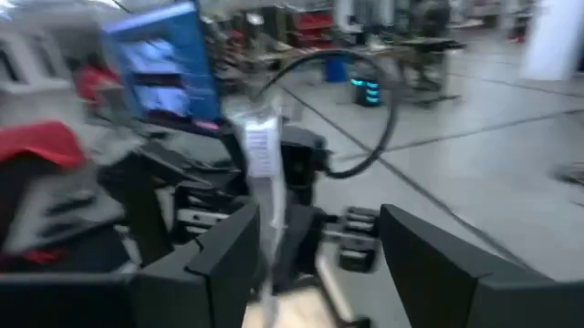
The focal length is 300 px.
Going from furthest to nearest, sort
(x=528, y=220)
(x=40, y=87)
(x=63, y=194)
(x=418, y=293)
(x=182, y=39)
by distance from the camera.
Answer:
1. (x=40, y=87)
2. (x=528, y=220)
3. (x=63, y=194)
4. (x=182, y=39)
5. (x=418, y=293)

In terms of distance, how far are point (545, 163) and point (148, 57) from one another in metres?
3.517

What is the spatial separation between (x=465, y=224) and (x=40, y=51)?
645.0 cm

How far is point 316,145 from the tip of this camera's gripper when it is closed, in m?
0.147

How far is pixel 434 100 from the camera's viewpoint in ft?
16.125

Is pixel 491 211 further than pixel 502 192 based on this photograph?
No

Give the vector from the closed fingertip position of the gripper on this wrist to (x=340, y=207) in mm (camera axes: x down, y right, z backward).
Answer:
(342, 407, -2430)

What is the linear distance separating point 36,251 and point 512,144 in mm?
4090

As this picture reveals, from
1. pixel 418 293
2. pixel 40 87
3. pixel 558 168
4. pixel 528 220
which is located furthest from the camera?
pixel 40 87

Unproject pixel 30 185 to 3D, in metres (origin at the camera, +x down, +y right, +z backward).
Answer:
(0.092, -1.200, -1.342)

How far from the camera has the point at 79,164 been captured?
4.529 feet

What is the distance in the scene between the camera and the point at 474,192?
8.348ft

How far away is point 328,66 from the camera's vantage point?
645.2 cm

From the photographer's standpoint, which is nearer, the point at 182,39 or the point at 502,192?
the point at 182,39

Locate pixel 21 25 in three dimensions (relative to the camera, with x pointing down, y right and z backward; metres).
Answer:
(-2.204, -4.248, -4.609)

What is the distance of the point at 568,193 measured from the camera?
2.411m

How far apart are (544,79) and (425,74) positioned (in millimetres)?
2245

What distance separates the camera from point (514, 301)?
0.160ft

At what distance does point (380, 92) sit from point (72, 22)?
17.023 feet

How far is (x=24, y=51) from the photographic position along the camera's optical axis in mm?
4748

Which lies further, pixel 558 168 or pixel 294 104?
pixel 294 104

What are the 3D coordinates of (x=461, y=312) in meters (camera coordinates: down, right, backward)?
(0.031, 0.036, -0.062)

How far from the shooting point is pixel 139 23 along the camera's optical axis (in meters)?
1.004

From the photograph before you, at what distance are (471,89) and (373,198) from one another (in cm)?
400.3

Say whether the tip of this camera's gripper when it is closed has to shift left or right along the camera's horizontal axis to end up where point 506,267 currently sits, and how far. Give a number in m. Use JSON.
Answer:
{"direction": "right", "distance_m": 0.035}

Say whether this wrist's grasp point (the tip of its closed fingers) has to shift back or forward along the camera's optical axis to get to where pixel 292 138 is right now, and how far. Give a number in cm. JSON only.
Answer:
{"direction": "forward", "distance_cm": 14.5}

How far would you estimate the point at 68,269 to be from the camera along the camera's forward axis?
1281 millimetres
